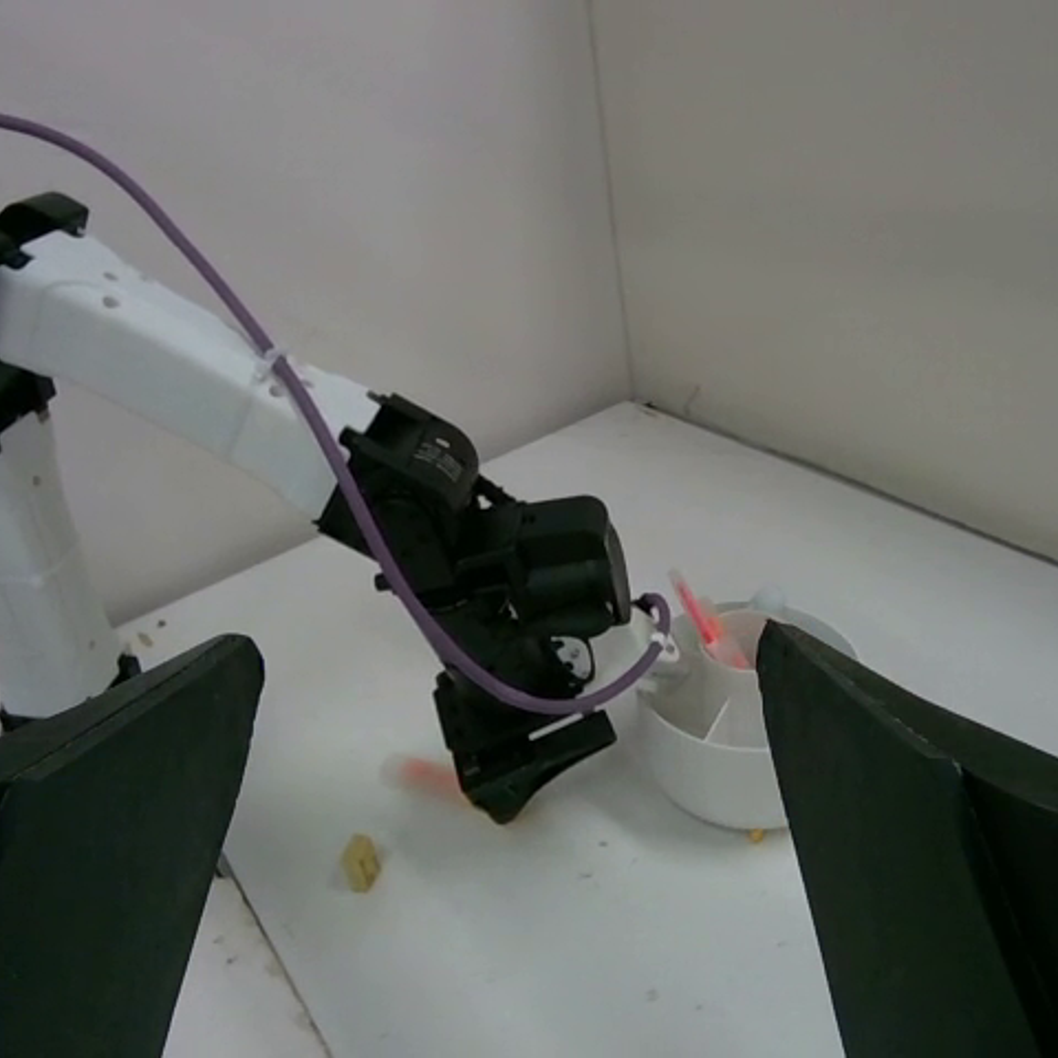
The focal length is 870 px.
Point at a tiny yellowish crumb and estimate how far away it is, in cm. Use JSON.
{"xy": [360, 858], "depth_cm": 56.5}
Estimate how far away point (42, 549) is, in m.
0.492
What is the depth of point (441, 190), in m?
0.945
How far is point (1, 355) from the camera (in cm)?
41.3
